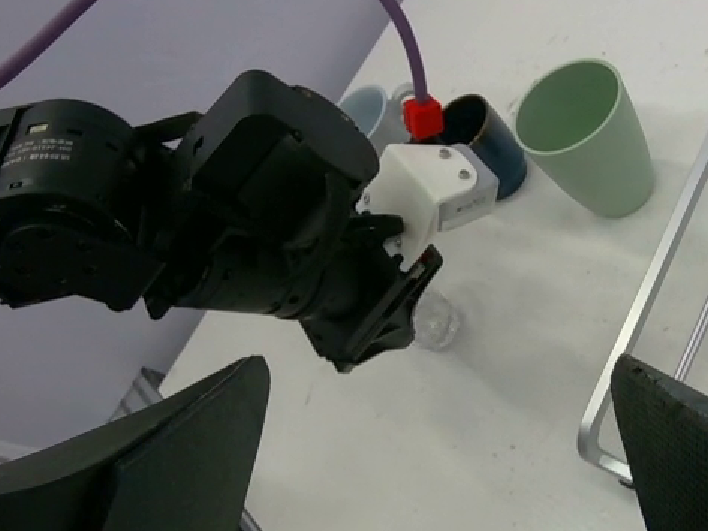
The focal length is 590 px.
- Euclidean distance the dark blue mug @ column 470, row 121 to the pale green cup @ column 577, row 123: 10.4 cm
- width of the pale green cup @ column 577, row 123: 6.9 cm
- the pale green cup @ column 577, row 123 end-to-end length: 11.9 cm
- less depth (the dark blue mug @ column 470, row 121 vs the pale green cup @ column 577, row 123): the pale green cup
